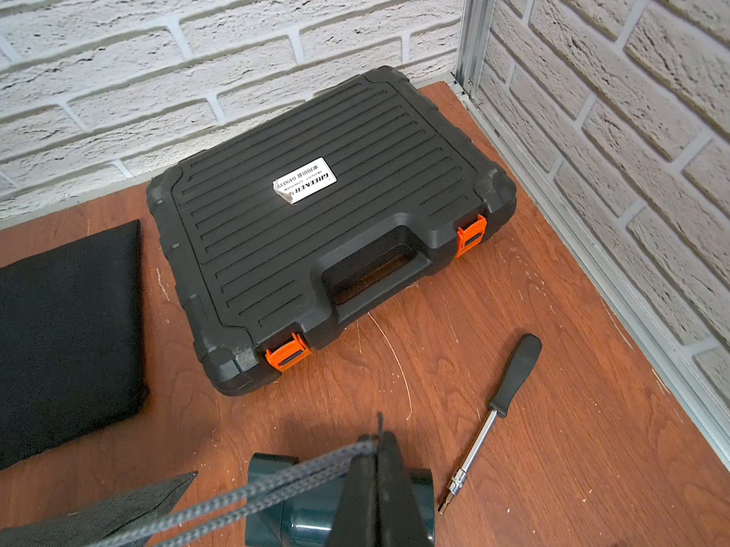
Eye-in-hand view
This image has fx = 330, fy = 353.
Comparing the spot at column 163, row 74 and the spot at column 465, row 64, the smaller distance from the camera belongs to the spot at column 163, row 74.
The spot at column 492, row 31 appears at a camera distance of 19 inches.
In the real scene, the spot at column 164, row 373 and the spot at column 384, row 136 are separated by 14 inches, point to point.
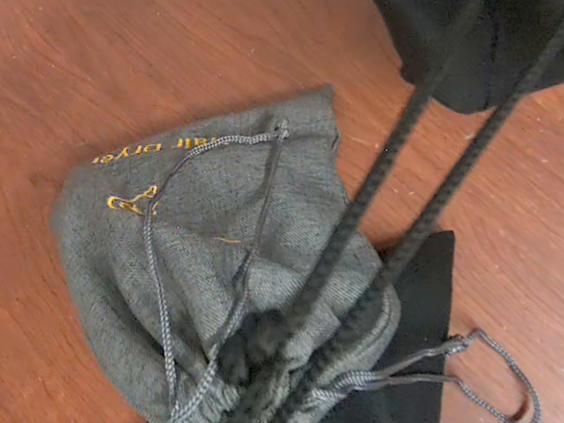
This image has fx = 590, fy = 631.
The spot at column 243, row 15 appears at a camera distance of 16 inches.
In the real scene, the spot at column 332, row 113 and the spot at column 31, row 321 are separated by 10 inches, point to point.
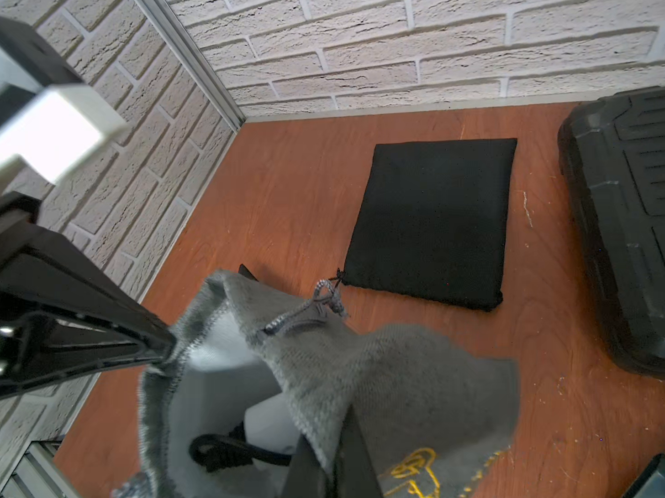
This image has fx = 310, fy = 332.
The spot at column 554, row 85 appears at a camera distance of 18 inches.
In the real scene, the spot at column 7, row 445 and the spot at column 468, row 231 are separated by 31 inches, point to point.
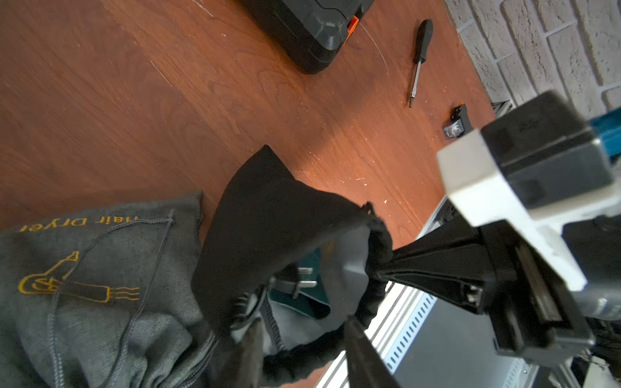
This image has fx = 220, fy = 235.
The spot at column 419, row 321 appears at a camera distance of 18 inches.
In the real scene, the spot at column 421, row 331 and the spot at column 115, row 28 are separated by 27 inches, point to point.
